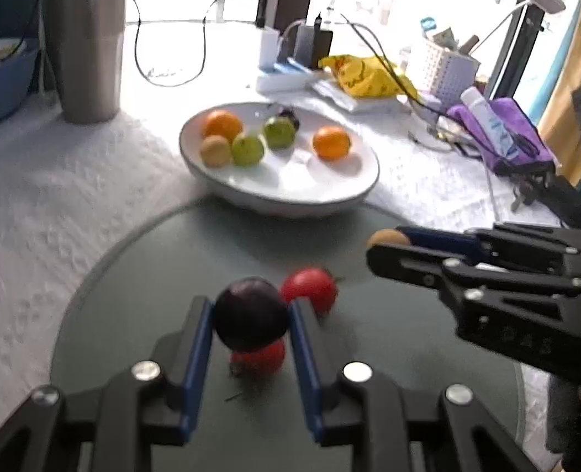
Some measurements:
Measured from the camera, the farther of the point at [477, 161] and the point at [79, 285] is the point at [477, 161].
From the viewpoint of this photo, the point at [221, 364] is seven inches away.
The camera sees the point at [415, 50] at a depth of twenty inches.
